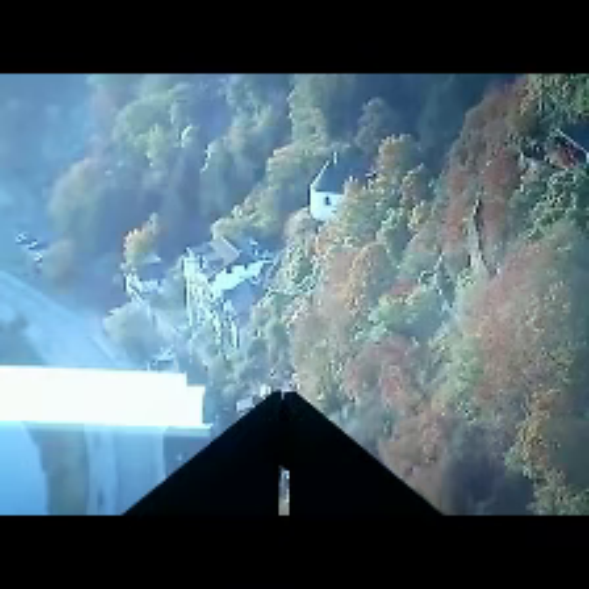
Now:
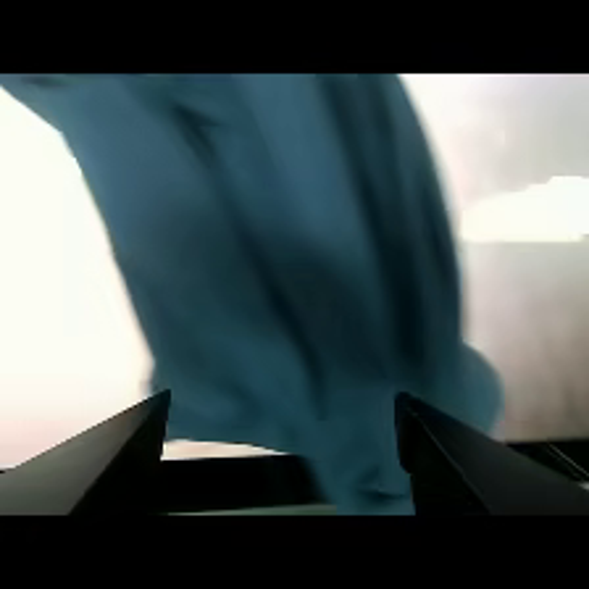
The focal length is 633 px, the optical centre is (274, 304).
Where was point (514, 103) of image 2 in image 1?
out of view
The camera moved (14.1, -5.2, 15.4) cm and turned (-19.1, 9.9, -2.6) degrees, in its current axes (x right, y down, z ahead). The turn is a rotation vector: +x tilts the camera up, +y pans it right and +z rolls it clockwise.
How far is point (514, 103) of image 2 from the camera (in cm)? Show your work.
Match in image 1: out of view, so can't triangulate
Estimated depth ≈ 23.5 cm
